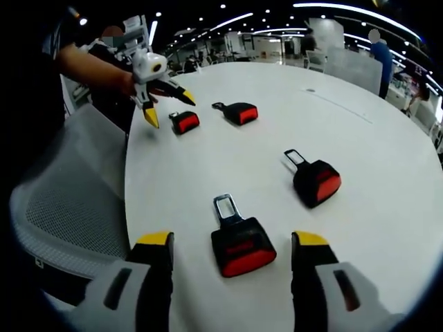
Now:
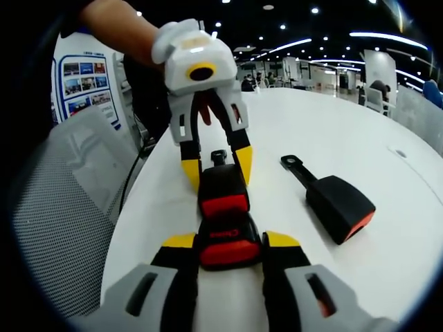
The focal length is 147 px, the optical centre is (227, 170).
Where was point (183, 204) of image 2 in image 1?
[165, 135]
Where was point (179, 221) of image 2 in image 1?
[166, 141]
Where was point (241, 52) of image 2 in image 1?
[181, 35]
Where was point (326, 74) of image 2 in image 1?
[270, 42]
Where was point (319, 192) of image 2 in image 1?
[228, 108]
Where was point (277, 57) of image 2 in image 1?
[218, 33]
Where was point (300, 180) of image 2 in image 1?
[223, 111]
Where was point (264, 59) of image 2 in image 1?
[205, 38]
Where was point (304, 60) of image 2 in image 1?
[246, 33]
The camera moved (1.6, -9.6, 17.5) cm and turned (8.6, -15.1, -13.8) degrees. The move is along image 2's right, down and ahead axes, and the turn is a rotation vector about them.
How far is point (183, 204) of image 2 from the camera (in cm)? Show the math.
Same point in image 1: (165, 135)
Lens distortion: too large to triangulate
Estimated depth: about 17.6 cm
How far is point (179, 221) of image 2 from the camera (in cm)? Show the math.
Same point in image 1: (166, 141)
Lens distortion: too large to triangulate
Estimated depth: about 15.3 cm
